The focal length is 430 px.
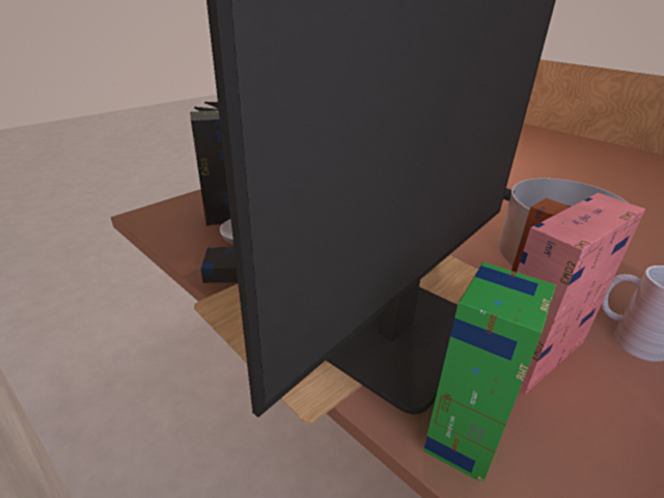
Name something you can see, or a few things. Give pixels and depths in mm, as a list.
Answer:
- monitor [363,173]: 364 mm
- box [219,266]: 701 mm
- mug [641,315]: 577 mm

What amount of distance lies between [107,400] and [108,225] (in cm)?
131.1

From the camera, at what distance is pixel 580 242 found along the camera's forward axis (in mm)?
434

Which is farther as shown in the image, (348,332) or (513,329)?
(348,332)

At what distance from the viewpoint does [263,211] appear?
287 mm

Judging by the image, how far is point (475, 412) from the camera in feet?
1.32

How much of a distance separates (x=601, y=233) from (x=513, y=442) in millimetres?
248

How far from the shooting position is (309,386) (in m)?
0.54

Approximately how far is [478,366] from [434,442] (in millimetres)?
128

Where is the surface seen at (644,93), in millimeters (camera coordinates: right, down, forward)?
(957, -475, 1312)

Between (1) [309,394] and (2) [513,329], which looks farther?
(1) [309,394]

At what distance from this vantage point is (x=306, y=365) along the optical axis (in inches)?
16.15

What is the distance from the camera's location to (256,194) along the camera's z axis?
0.908 feet

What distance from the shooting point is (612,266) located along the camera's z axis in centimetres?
52.7

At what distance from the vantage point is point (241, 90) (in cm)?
23.8

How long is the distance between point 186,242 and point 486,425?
623 millimetres

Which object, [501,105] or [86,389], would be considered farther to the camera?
[86,389]

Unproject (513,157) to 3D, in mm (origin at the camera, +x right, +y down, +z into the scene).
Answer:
(285, -144, 674)
